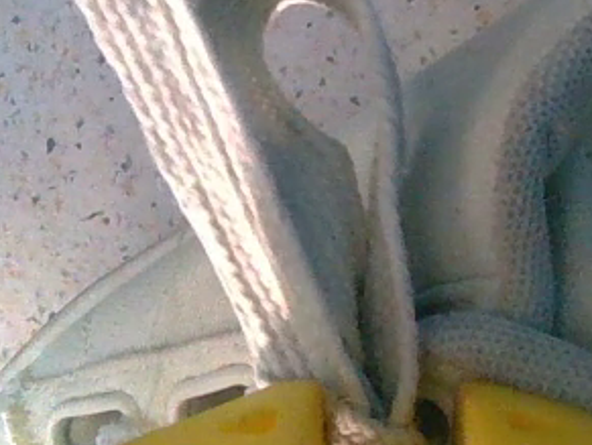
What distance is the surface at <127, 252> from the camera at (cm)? About 21.4 centimeters.
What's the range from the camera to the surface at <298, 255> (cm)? Around 8.8 centimeters.
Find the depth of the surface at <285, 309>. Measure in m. The surface at <285, 309> sits about 0.090 meters away.
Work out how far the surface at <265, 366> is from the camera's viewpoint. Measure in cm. It's 9.4 centimeters away.
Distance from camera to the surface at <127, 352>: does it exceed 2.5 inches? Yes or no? yes
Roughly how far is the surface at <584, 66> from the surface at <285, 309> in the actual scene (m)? My estimate is 0.043 meters.
